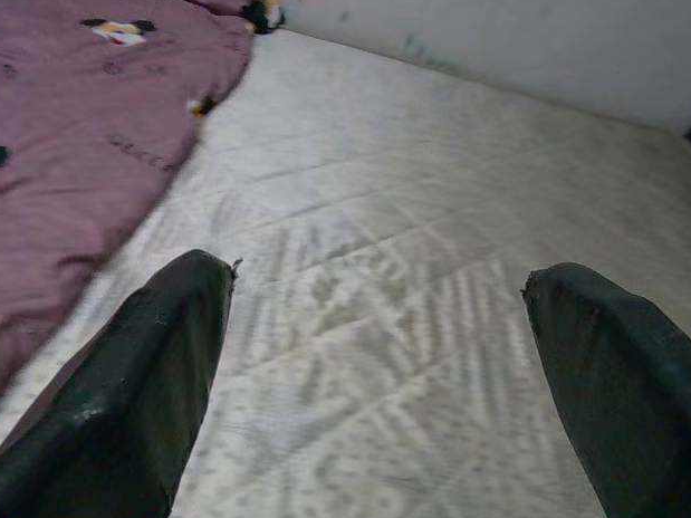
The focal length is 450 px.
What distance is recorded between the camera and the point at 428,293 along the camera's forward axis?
59.6 centimetres

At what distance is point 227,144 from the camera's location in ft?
2.442

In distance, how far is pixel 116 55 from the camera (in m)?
0.814

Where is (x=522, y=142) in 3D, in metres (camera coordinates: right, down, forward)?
(0.401, -0.264, 1.029)

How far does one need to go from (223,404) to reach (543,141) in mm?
953

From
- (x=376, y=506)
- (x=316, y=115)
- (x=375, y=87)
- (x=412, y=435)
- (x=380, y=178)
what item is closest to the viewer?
(x=376, y=506)

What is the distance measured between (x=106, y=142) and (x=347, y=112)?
1.546 feet

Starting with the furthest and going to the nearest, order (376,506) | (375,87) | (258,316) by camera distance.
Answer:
(375,87) > (258,316) > (376,506)

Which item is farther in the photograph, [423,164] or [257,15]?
[257,15]

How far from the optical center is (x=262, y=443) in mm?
408

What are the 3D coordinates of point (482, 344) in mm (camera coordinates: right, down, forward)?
(166, 104, 554)

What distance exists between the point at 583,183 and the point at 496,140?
20.1 cm

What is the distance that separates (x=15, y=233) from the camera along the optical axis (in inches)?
18.99

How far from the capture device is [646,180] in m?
1.038

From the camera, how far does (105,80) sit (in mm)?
747

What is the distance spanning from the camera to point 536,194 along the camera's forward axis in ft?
2.840

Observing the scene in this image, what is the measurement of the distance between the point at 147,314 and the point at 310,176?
0.674m

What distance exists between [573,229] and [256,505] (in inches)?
27.26

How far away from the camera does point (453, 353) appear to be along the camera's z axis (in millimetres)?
533

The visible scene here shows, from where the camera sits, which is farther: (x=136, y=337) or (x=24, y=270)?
(x=24, y=270)

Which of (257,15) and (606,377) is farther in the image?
(257,15)

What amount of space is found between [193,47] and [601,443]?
101.2cm

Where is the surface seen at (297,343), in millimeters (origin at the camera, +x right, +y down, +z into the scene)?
(-52, 92, 493)
